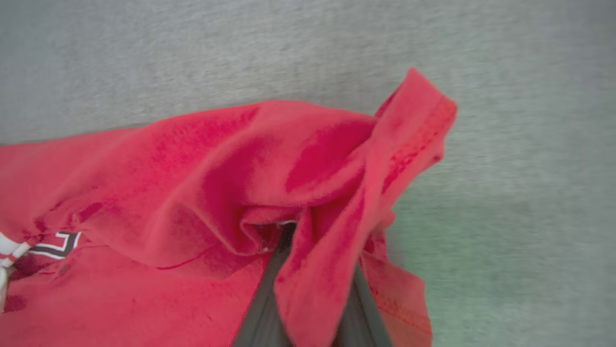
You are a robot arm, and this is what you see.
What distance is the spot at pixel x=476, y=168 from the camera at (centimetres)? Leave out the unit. 12
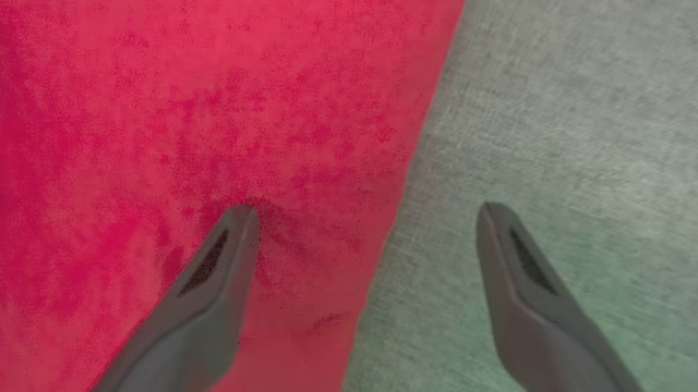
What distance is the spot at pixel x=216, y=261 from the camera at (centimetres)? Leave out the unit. 10
